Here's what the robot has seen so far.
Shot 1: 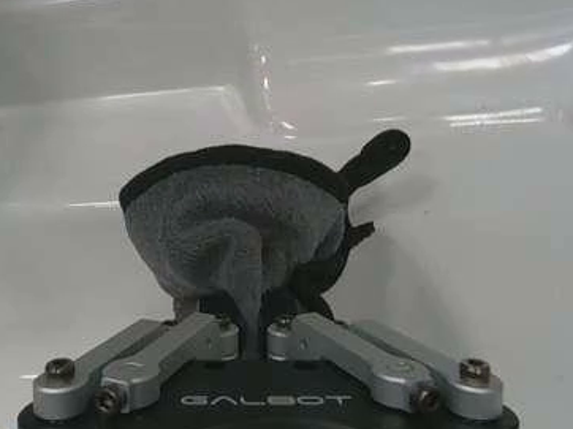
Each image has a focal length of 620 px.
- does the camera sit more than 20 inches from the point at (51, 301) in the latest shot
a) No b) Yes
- a) No
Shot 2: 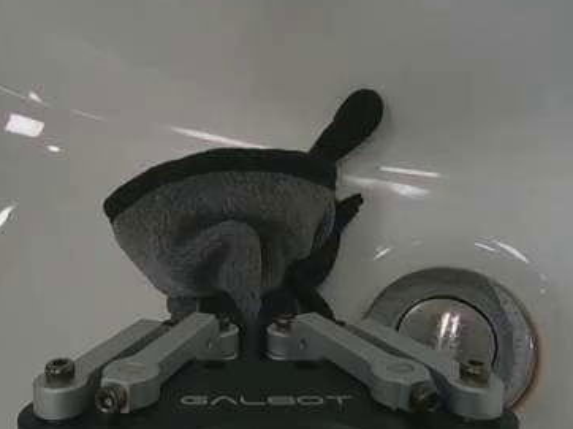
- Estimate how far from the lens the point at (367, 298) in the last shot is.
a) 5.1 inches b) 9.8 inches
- b) 9.8 inches
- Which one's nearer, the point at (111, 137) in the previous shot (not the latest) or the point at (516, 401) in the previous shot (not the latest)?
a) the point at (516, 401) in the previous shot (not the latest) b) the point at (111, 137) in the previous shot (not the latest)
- a) the point at (516, 401) in the previous shot (not the latest)
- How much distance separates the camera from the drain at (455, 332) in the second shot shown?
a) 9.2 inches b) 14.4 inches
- a) 9.2 inches
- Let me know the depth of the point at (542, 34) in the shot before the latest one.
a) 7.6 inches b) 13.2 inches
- b) 13.2 inches
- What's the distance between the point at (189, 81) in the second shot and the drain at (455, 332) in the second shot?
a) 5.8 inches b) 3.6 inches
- a) 5.8 inches
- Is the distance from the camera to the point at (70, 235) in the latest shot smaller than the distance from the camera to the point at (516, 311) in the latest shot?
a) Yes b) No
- b) No
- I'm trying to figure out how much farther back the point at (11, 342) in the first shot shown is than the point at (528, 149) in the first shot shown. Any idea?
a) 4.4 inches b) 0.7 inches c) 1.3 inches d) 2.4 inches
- d) 2.4 inches
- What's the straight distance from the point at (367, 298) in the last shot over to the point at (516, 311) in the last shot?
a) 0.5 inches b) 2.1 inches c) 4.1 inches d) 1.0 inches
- b) 2.1 inches
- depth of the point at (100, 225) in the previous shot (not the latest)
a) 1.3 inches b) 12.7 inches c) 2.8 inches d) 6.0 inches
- b) 12.7 inches
